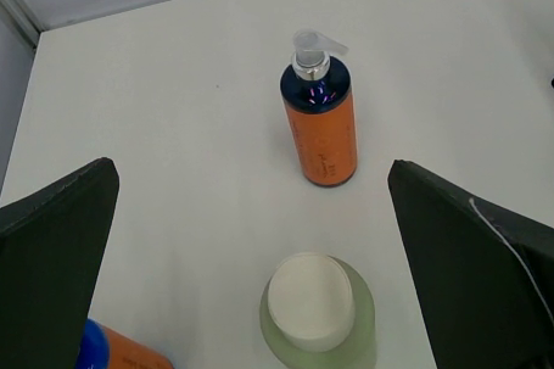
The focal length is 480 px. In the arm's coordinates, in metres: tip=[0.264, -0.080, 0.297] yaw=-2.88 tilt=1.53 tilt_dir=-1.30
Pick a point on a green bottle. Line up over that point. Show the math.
Green bottle: pixel (318, 324)
Where the gripper would land: (309, 301)
Offset right in the image: about 0.004 m
Offset up in the image: about -0.011 m
Image right, in the arm's axes = (cos(yaw), sin(yaw)) = (cos(-2.88), sin(-2.88)) = (-0.966, -0.259)
Image up, in the arm's axes = (-sin(yaw), cos(yaw)) = (0.259, -0.966)
Move = offset right * image right + offset up * image up = 0.004 * (-0.966, -0.259) + (-0.011) * (0.259, -0.966) = (-0.007, 0.010) m
Target = tip + move = (0.264, -0.080) + (-0.007, 0.010) = (0.257, -0.070) m
Distance to move = sqrt((-0.007)^2 + 0.010^2) = 0.012 m
Lined up before the move (within 0.02 m)? 0.012 < 0.02, so yes
